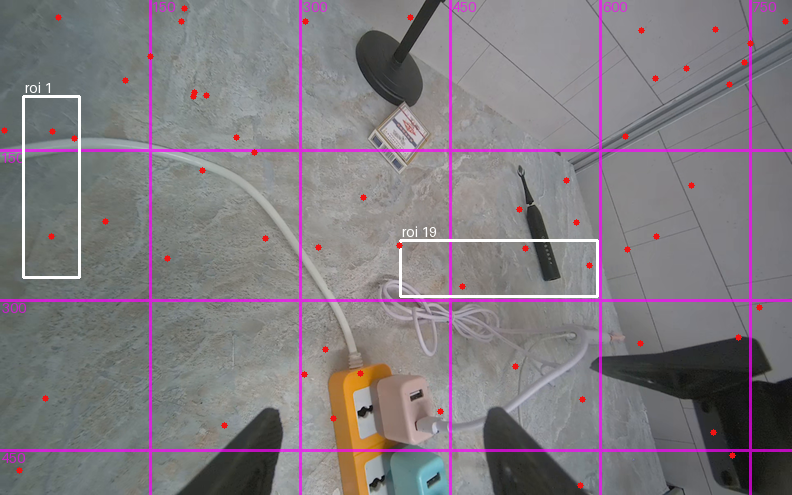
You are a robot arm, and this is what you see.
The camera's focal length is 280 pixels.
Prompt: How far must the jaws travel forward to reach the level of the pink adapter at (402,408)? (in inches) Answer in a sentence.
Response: The pink adapter at (402,408) lies ahead of the gripper tips, along the gripper axis, by 2.9 in.

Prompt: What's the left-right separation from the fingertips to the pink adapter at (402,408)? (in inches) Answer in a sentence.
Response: Centering the tool tip on the pink adapter at (402,408) calls for a sideways translation of 0.5 in right.

